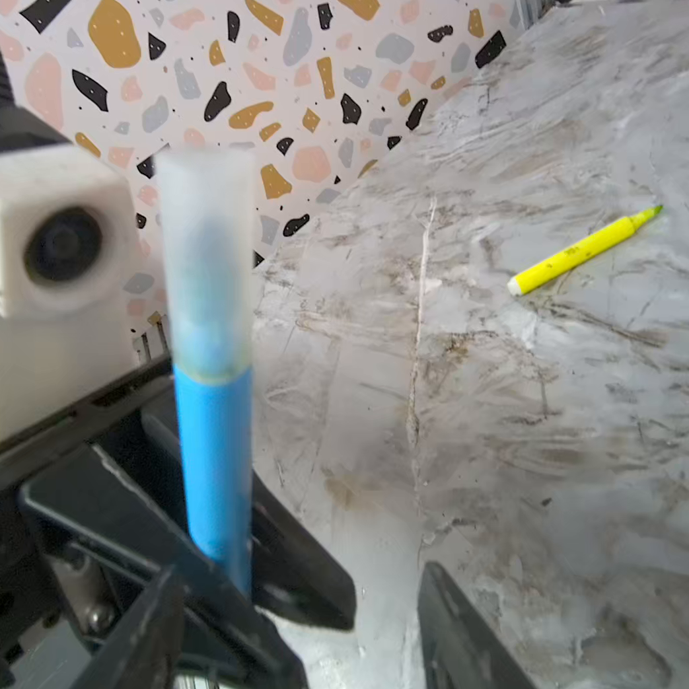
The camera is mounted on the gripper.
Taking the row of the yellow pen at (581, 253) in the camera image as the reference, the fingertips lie below it.
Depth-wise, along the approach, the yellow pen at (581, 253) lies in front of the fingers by 28.0 centimeters.
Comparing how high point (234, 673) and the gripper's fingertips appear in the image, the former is lower.
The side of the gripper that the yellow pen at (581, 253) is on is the right.
